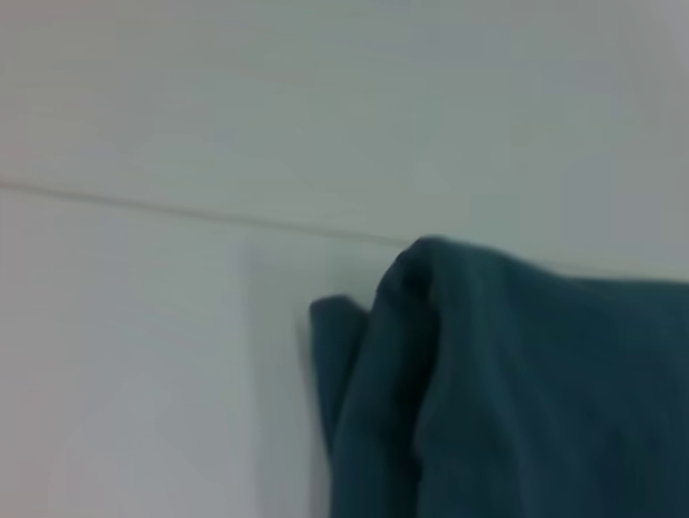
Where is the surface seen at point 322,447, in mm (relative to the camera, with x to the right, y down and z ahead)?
(-6, 54, 268)

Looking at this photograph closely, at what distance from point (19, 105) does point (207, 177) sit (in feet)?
0.229

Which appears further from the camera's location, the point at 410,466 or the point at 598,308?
the point at 598,308

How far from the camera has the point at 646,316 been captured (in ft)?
1.070

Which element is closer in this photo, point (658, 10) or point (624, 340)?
point (624, 340)

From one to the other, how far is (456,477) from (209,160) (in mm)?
149

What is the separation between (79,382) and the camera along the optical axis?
0.256 meters

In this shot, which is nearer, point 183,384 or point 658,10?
point 183,384

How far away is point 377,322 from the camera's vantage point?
0.287m

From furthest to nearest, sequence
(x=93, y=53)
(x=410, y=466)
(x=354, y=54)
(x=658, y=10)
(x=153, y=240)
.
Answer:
1. (x=658, y=10)
2. (x=354, y=54)
3. (x=93, y=53)
4. (x=153, y=240)
5. (x=410, y=466)

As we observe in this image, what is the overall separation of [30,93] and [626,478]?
0.239 meters

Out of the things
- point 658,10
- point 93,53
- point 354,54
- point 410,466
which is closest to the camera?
point 410,466

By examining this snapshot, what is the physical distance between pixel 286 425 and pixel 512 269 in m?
0.086

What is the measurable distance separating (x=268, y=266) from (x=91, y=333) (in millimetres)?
67

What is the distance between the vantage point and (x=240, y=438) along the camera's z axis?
0.261m

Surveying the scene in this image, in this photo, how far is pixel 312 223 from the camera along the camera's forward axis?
1.101ft

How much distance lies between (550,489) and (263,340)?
0.312 feet

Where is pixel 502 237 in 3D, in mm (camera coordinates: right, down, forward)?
(61, -8, 367)

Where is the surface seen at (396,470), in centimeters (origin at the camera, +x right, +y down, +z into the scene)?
(1.4, 5.8, 25.9)

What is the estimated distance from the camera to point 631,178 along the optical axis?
0.430m

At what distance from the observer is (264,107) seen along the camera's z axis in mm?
377

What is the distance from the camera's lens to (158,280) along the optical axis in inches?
11.50

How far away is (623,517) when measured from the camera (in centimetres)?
27.9
